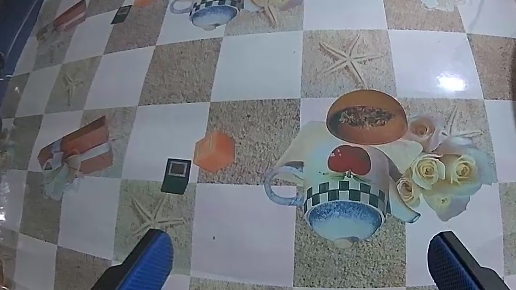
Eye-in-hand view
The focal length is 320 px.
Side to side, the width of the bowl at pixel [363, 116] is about 0.054 m.
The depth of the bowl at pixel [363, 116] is 0.211 m.
